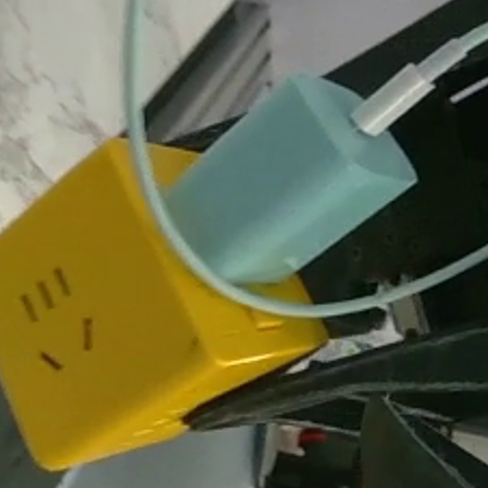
If I put my fingers on the right side of the yellow cube socket, from the camera's view, are they between the yellow cube socket and the teal plug? Answer: yes
A list of the two items meant to run from left to right was accidentally written right to left. Which item heads that mistaken list, the teal plug or the yellow cube socket? Answer: the teal plug
